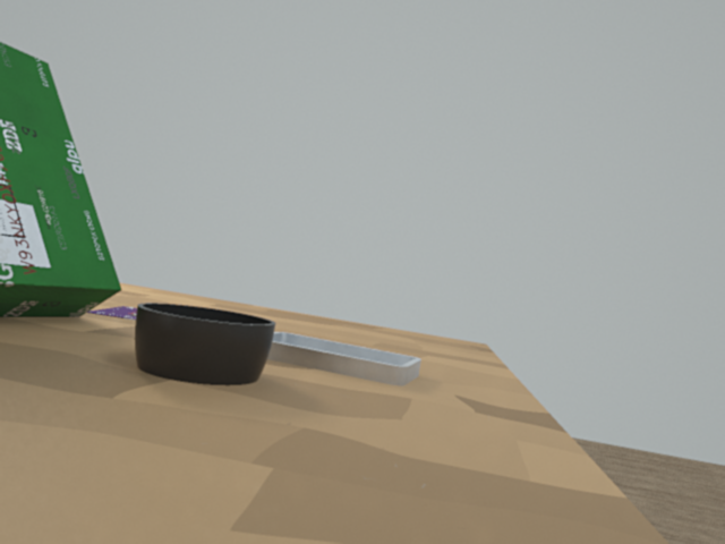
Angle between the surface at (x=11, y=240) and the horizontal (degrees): 55 degrees
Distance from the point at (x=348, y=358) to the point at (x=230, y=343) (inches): 4 in
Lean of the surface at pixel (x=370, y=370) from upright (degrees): 0 degrees
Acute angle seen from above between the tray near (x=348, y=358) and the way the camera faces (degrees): 74 degrees
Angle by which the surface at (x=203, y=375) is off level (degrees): 74 degrees
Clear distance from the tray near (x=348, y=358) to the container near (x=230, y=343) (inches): 2 in
